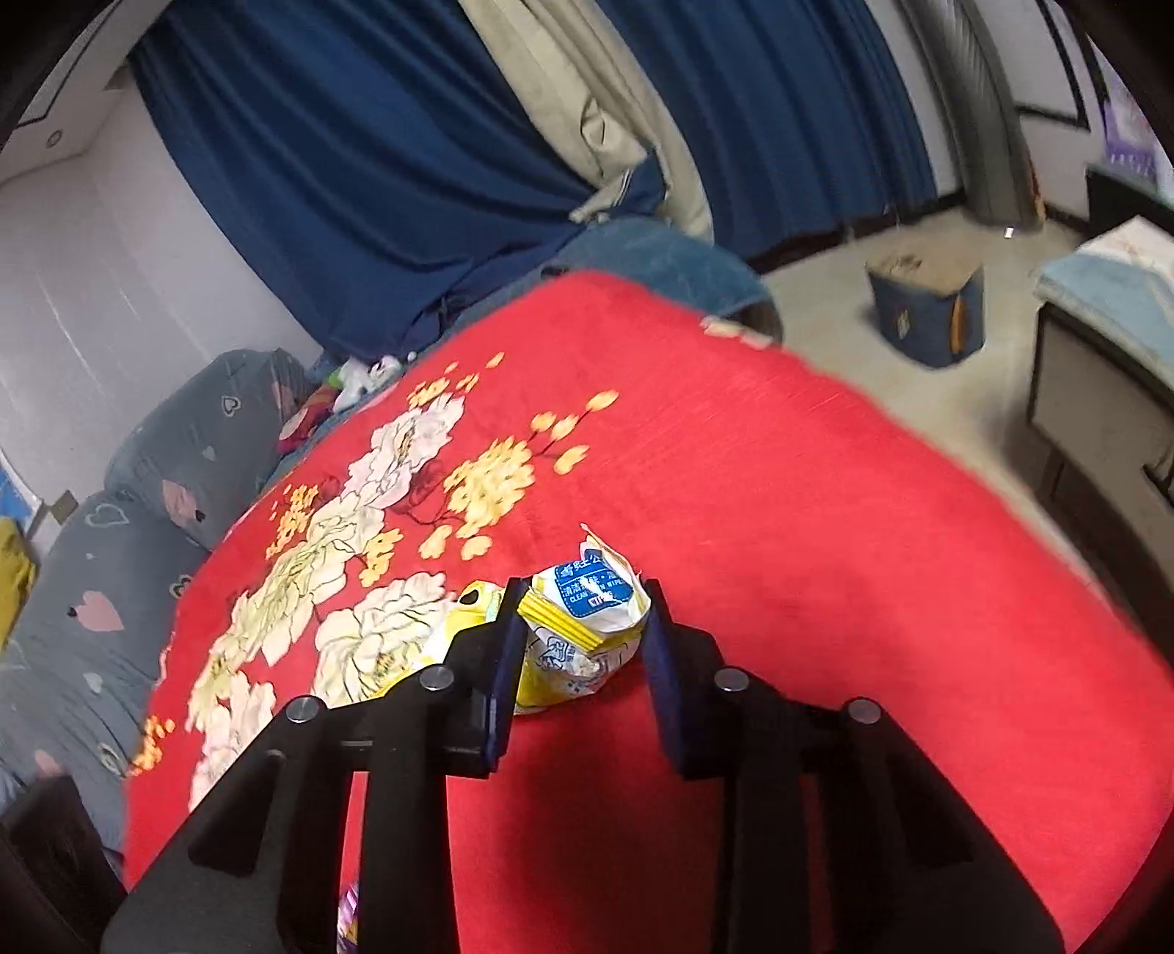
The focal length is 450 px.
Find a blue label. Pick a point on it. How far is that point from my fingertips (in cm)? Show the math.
Where the fingertips would meet: at (587, 606), depth ≈ 12.9 cm
Blue label: at (588, 584), depth ≈ 11.6 cm
Forward = object depth - fingertip depth = 11.6 - 12.9 = -1.3 cm
Right of the fingertips ≈ 0.0 cm
Down from the fingertips ≈ -1.0 cm
Total distance = √(forward² + right² + down²) = √((-1.3)² + 0.0² + (-1.0)²) = 1.6 cm
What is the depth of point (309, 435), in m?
1.235
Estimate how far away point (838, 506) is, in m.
0.146
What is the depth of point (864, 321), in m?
1.101
